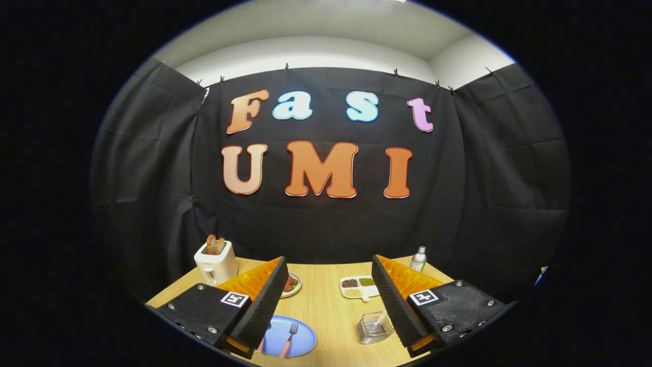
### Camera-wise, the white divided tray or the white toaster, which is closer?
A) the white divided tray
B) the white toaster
B

